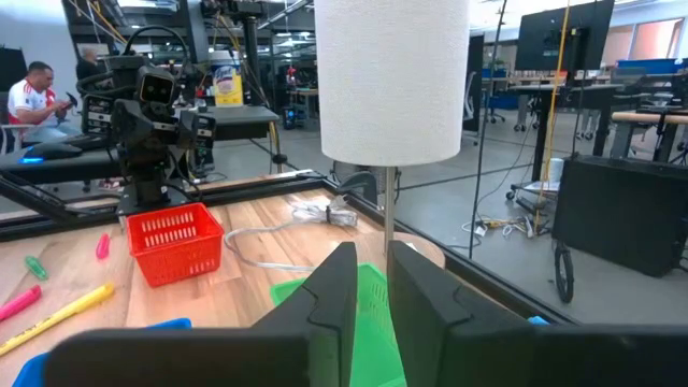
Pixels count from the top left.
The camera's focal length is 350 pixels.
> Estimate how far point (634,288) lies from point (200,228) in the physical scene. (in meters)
2.248 m
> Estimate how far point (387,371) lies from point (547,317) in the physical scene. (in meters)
0.178 m
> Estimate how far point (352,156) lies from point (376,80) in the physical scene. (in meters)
0.077 m
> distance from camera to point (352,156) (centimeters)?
35.0 cm
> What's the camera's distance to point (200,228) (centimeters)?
57.3 cm
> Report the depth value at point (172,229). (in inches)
22.4 in
